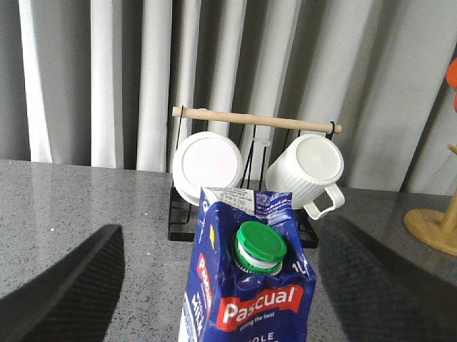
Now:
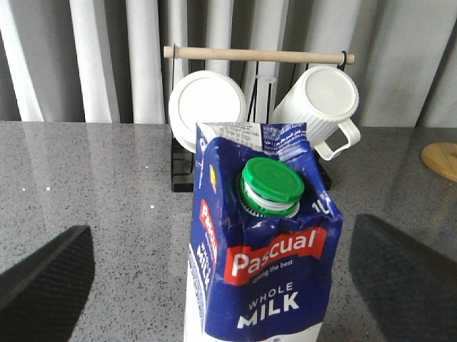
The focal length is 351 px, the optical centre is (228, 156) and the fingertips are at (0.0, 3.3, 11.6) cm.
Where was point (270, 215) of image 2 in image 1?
[257, 272]
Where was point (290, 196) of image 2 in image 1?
[274, 256]
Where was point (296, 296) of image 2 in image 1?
out of view
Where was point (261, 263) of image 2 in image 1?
[248, 314]
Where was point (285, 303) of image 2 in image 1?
out of view
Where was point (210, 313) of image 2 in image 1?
out of view
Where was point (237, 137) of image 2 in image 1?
[234, 201]
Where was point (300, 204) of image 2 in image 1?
[283, 263]
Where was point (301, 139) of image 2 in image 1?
[287, 207]
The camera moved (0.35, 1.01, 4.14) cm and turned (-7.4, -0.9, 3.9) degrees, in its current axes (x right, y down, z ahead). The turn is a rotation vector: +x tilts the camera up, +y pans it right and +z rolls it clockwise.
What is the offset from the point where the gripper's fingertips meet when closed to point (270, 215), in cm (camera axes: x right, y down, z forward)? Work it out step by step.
Same point in image 1: (257, 272)
Lens distortion: small
With the camera's turn undone = (257, 272) rotated by (7.4, 0.9, -3.9) degrees = (268, 221)
Disparity in y = 221 - 215 = 6 px, too small to triangulate
Depth by eye ~ 16.4 cm
Right of the camera = (x - centre x) * depth / focal length = (270 - 228) * 16.4 / 351 = 2.0 cm
Down from the camera = (y - centre y) * depth / focal length = (215 - 156) * 16.4 / 351 = 2.8 cm
From the fingertips = (right, down, depth) - fingertips = (2.0, 2.8, 16.4) - (0.0, 3.3, 11.6) = (2.0, -0.5, 4.8) cm
Between the fingers? no
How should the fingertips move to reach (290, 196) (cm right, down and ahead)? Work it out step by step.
Same point in image 1: (274, 256)
Lens distortion: small
With the camera's turn undone = (274, 256) rotated by (7.4, 0.9, -3.9) degrees = (283, 205)
Disparity in y = 205 - 196 = 9 px, too small to triangulate
Depth by eye ~ 15.8 cm
Right of the camera = (x - centre x) * depth / focal length = (290 - 228) * 15.8 / 351 = 2.8 cm
Down from the camera = (y - centre y) * depth / focal length = (196 - 156) * 15.8 / 351 = 1.8 cm
From the fingertips = (right, down, depth) - fingertips = (2.8, 1.8, 15.8) - (0.0, 3.3, 11.6) = (2.8, -1.5, 4.2) cm
Between the fingers? no
